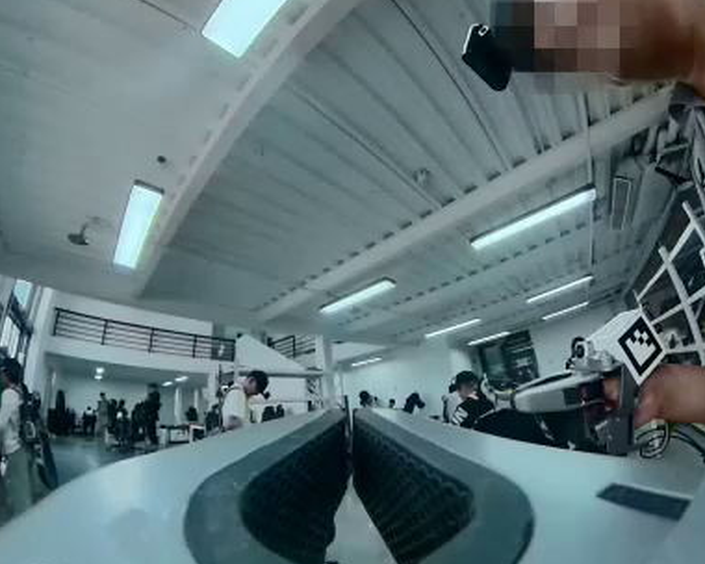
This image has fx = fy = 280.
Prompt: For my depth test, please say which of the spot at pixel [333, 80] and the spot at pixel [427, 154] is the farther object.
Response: the spot at pixel [427, 154]

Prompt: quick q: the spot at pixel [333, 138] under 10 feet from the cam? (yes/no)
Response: yes

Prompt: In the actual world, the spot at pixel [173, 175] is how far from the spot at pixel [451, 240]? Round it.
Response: 9 feet

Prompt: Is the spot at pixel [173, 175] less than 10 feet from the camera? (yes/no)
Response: yes

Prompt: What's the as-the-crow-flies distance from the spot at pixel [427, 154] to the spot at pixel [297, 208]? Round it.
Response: 4 feet

